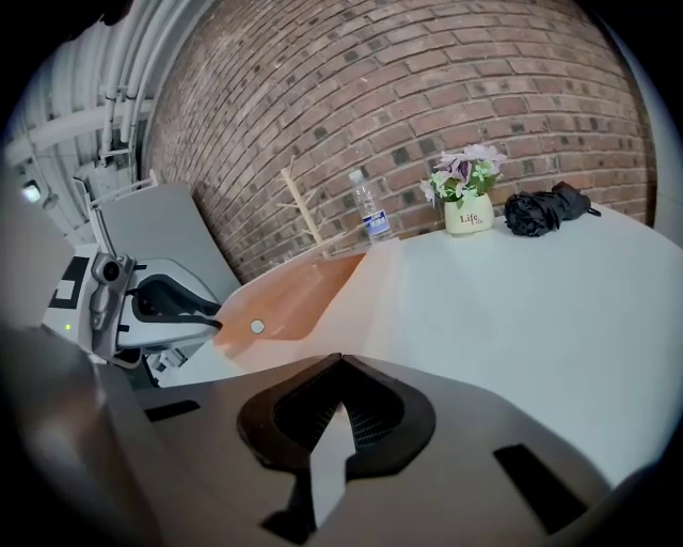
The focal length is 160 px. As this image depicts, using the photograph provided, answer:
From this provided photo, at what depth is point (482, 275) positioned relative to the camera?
0.199 meters

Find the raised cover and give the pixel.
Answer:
(288, 294)

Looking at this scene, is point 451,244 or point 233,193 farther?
point 233,193

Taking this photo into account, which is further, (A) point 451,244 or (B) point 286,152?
(B) point 286,152

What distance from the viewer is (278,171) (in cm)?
50.6

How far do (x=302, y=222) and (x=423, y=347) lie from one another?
56.4cm

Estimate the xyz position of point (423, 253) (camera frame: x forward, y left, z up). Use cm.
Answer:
(34.4, -18.5, 4.7)

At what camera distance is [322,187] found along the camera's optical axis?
1.604ft

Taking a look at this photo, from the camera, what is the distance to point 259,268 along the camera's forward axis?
2.721 ft

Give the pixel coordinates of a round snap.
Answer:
[257,327]

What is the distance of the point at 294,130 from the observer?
40.9 centimetres

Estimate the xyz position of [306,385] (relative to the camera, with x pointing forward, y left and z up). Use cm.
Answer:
(7.1, 1.8, -5.6)

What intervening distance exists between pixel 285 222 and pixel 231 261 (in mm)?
579

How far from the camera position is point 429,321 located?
0.615ft

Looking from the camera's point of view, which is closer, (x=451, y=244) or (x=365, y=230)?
(x=451, y=244)

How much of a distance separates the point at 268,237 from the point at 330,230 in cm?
32.0

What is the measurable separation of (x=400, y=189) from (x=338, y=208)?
8.08 inches

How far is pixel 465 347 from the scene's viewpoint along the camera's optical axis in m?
0.133

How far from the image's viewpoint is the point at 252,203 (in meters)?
0.618
